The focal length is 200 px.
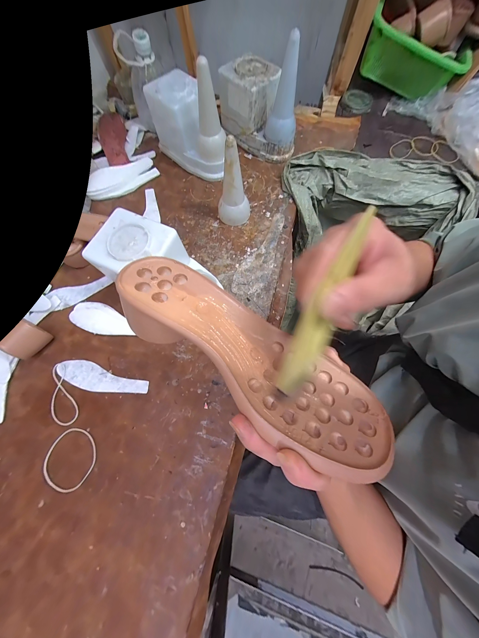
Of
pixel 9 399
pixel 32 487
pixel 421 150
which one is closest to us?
pixel 32 487

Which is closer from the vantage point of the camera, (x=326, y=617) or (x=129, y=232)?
(x=129, y=232)

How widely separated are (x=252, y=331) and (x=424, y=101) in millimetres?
836

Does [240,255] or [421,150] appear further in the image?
[421,150]

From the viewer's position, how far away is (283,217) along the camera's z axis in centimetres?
45.6

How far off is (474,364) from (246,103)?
0.603 meters

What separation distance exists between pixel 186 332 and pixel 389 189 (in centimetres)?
58.3

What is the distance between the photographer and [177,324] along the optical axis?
153 mm

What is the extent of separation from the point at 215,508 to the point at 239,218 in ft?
1.685

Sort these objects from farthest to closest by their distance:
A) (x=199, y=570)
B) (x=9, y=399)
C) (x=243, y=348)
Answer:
(x=9, y=399), (x=199, y=570), (x=243, y=348)

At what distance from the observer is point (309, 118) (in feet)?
1.808

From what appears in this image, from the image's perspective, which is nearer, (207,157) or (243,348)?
(243,348)

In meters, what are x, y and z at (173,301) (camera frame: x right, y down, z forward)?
(-0.055, -0.015, 0.169)

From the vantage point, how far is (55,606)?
0.271 metres

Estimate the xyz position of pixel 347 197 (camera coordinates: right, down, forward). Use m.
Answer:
(0.261, -0.292, 0.494)

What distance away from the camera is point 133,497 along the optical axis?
30.6 cm

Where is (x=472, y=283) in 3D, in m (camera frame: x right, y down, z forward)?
(0.248, -0.038, 0.218)

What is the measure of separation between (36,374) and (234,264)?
1.362 ft

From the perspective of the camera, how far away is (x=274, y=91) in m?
0.436

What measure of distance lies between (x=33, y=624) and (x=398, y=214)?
3.161 ft

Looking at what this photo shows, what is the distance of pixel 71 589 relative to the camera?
0.276 m

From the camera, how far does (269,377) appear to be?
6.73 inches

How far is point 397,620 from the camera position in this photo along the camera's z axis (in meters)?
0.212
